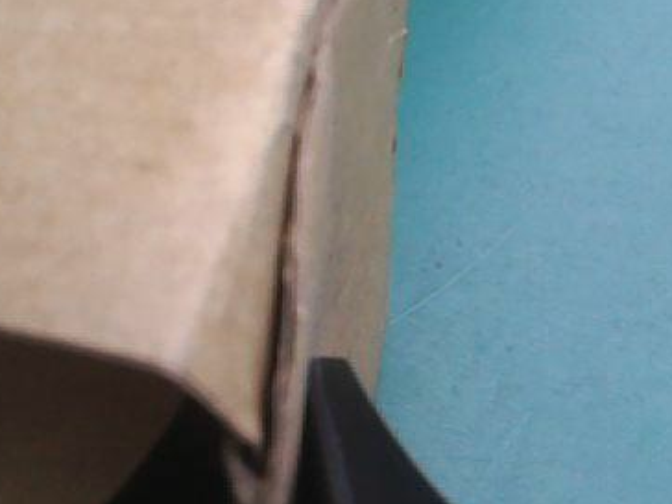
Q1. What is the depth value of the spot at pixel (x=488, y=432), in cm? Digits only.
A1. 25.7

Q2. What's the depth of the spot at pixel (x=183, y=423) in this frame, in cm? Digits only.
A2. 9.8

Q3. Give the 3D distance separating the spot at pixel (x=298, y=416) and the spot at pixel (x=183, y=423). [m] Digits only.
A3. 0.013

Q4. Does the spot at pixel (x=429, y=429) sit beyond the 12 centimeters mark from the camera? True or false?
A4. True

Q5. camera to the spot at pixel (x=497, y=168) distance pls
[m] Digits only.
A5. 0.291

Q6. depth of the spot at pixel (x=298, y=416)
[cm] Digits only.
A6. 9.5

